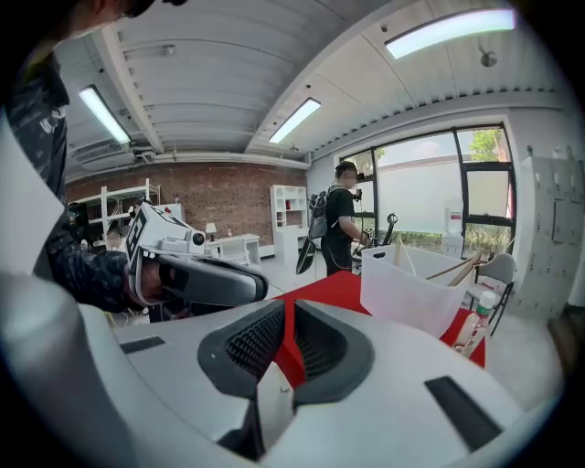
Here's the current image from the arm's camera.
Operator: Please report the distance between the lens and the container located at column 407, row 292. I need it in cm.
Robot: ~29.6cm
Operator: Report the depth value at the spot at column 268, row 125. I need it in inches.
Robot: ~90.5in
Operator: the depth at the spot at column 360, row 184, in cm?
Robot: ~310.0cm
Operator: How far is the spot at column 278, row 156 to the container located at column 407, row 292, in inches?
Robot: ~168.0in
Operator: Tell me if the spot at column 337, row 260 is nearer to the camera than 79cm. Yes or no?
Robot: No
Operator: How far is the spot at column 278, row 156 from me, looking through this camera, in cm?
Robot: ~376.6cm
